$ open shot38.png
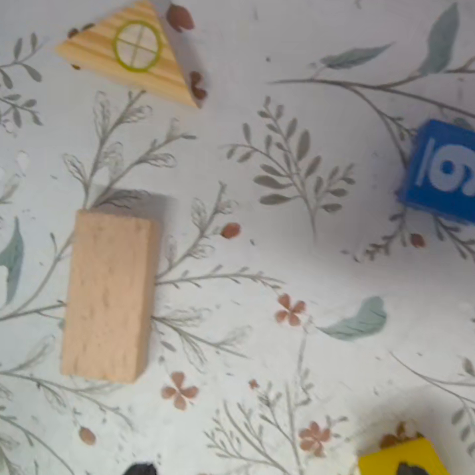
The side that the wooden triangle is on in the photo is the left.
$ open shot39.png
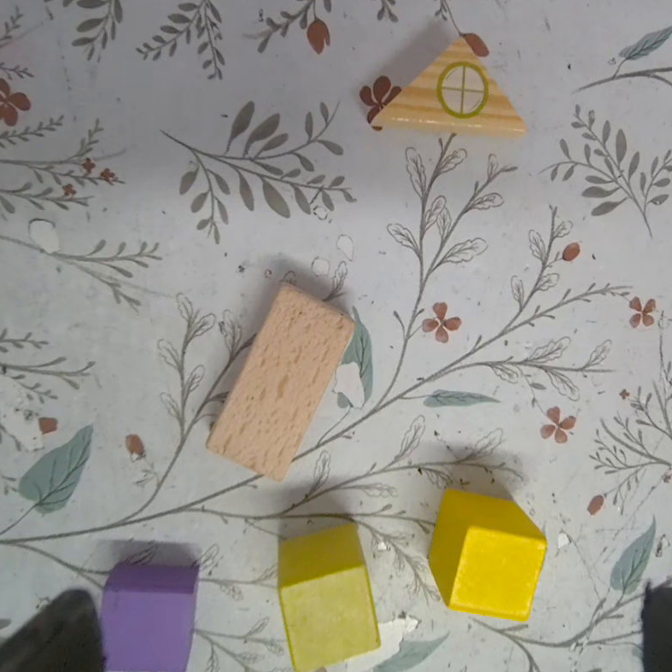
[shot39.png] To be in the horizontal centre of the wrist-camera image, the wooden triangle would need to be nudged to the left.
